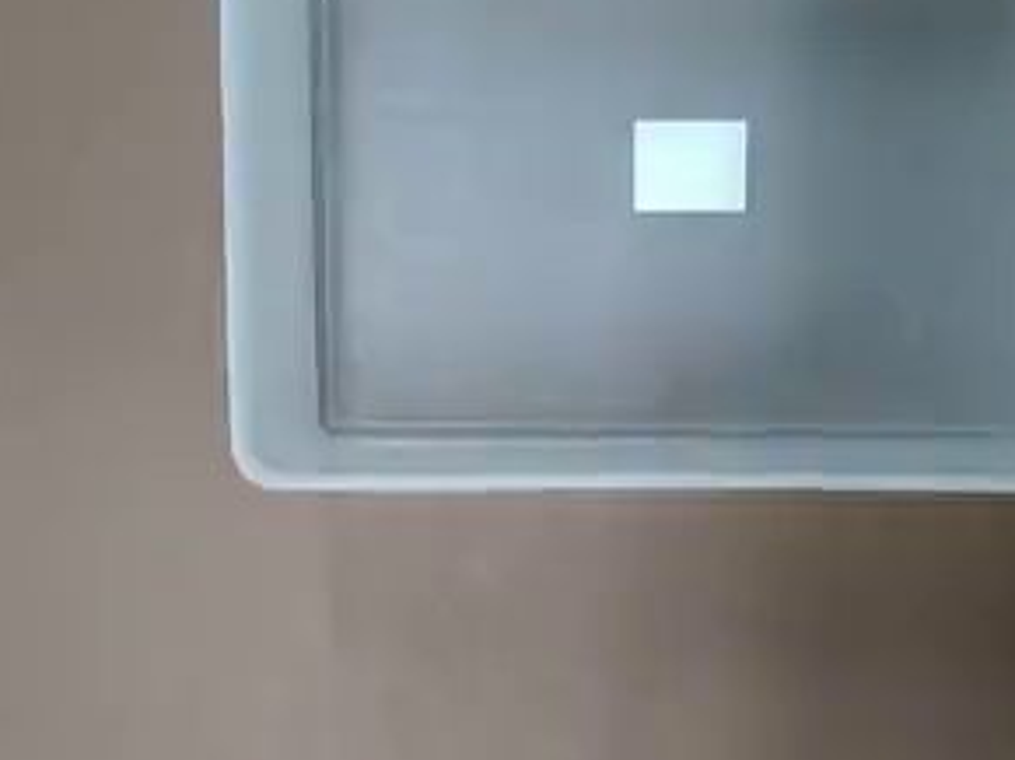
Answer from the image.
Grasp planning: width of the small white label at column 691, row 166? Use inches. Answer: 1.8 inches
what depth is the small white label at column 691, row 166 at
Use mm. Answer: 555 millimetres
